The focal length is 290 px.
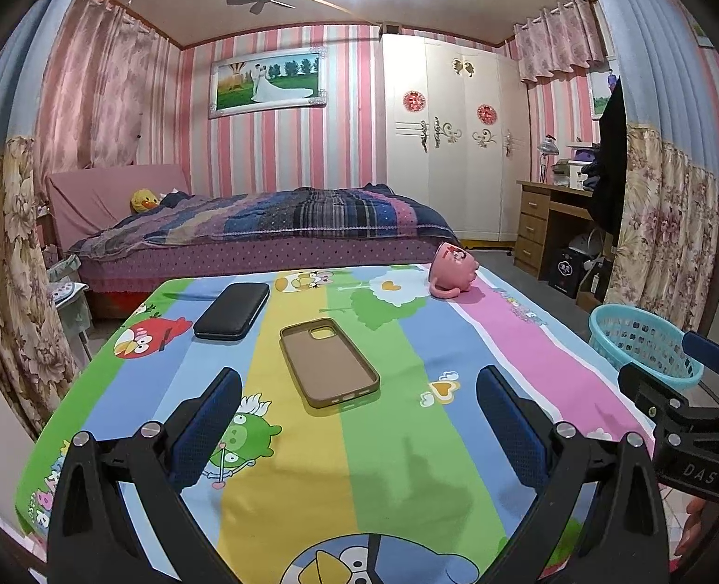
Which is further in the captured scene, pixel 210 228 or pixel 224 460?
pixel 210 228

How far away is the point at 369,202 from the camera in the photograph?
1.31 m

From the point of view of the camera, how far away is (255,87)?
2.43 m

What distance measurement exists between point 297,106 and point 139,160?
1.74 meters

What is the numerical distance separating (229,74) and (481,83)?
2716mm

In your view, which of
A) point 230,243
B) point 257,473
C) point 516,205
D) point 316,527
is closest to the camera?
point 316,527

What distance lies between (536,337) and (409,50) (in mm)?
2835

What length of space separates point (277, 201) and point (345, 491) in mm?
1682

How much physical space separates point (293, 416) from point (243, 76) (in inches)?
138.15

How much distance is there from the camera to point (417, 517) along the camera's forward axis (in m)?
0.15

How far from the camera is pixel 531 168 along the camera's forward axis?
2.47 m

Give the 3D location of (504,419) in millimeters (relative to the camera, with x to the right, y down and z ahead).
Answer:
(51, 44, 84)

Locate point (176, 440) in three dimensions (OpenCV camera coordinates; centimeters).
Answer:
(-5.2, 4.3, 6.2)

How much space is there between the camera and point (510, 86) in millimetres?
2122

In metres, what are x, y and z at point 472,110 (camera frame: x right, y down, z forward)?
(1.096, -1.746, 2.228)

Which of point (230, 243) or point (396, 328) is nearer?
point (396, 328)

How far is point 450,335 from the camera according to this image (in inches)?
14.29

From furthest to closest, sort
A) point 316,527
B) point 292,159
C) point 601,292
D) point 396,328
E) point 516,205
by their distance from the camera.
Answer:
point 292,159 → point 516,205 → point 601,292 → point 396,328 → point 316,527

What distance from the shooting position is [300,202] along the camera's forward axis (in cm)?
141.8

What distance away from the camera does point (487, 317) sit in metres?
0.40

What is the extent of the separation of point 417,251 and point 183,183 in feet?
9.45

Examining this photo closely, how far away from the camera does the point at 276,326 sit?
0.39 metres

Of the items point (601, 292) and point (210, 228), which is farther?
point (601, 292)
